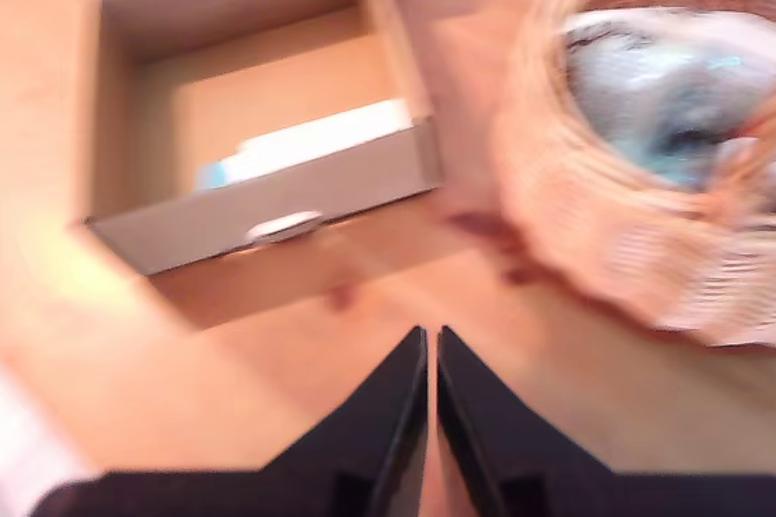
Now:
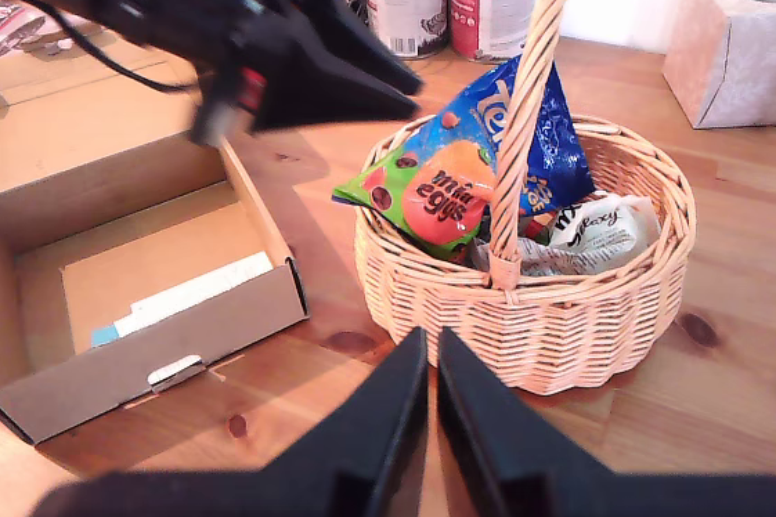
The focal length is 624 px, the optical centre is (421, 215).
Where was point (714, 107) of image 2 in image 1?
out of view
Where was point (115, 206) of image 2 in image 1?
[241, 22]
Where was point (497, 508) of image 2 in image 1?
on the gripper
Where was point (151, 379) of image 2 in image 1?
[260, 230]
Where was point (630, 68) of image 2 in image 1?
out of view
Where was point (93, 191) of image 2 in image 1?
[217, 1]
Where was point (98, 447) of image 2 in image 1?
[203, 292]
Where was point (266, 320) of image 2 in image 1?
[390, 185]
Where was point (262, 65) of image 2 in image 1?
out of view
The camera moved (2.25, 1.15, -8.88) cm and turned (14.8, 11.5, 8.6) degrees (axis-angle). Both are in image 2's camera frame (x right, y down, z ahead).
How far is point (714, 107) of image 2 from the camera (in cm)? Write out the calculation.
Same point in image 1: out of view, so can't triangulate
Depth by eye ≈ 61.3 cm
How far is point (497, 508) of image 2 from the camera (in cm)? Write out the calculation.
Same point in image 1: it moves with the camera, so can't triangulate
Depth by eye ≈ 7.5 cm
